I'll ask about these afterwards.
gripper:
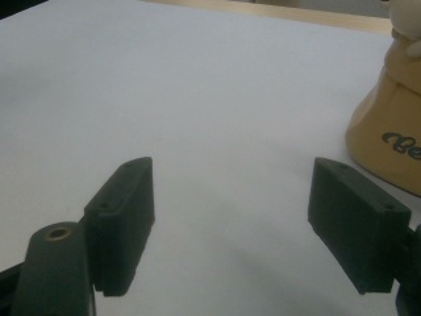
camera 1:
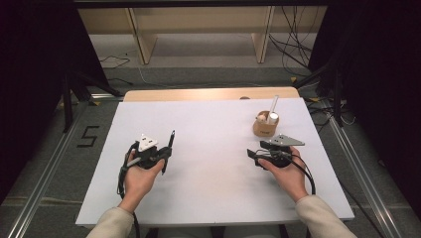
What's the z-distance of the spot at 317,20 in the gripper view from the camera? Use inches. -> ~14.6 inches
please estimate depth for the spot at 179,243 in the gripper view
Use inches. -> ~6.0 inches
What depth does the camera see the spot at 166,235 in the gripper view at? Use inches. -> ~6.2 inches
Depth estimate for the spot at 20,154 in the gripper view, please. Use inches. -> ~8.5 inches
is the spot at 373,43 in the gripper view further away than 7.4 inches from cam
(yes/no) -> Yes
